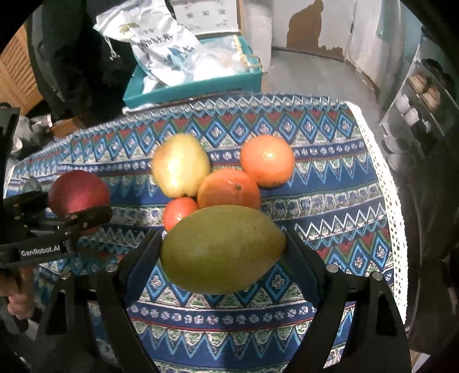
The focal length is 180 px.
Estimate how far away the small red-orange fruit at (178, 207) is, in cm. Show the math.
True size ≈ 4.2 cm
Endpoints: (162, 221), (192, 198)
Size in pixels = √((192 − 162)² + (221 − 198)²) = 38 px
Distance from the camera = focal length × true size / size in pixels = 180 × 4.2 / 38 = 19.9 cm
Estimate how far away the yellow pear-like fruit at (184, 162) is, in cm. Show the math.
True size ≈ 6.9 cm
Endpoints: (159, 188), (202, 145)
Size in pixels = √((202 − 159)² + (188 − 145)²) = 61 px
Distance from the camera = focal length × true size / size in pixels = 180 × 6.9 / 61 = 20.4 cm
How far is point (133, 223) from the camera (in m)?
0.220
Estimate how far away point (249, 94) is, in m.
0.266
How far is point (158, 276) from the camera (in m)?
0.185
